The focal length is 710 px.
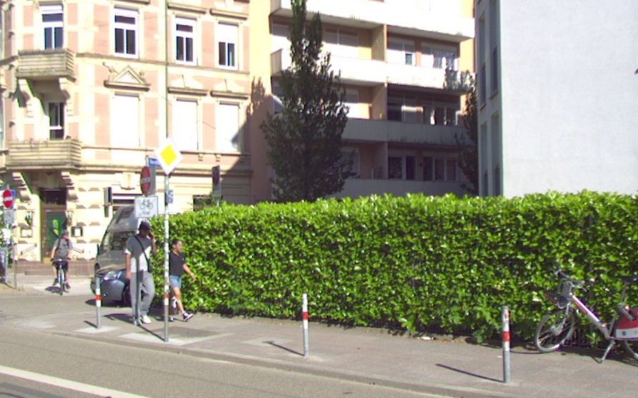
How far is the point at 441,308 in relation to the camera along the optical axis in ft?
33.5

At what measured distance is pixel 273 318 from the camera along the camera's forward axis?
12081mm

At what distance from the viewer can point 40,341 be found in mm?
11221

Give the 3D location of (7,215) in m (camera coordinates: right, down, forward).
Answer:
(-10.98, 0.58, 24.49)

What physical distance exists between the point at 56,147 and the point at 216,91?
7.64 meters

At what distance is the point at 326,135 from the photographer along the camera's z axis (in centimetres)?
3304

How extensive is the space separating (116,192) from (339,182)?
9141mm

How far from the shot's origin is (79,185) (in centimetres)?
2821

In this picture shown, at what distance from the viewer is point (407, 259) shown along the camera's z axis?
10.6m

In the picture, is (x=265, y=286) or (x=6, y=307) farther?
(x=6, y=307)

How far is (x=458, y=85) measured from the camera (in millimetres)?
37409

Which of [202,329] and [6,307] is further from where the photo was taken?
[6,307]

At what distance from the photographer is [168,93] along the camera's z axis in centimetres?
3013

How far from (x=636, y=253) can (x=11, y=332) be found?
402 inches

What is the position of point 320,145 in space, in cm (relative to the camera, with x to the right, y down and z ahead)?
(3, -198, 2760)

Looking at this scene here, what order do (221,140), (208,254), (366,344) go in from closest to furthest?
1. (366,344)
2. (208,254)
3. (221,140)

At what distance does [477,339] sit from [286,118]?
18.3 m

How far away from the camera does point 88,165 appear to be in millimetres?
28257

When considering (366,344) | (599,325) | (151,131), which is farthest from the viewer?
(151,131)

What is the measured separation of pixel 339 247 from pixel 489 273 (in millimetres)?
2488

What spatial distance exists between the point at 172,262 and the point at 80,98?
1816cm

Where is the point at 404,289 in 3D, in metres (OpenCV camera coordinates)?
(1.25, 1.31, 10.58)

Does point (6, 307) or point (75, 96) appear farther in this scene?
point (75, 96)
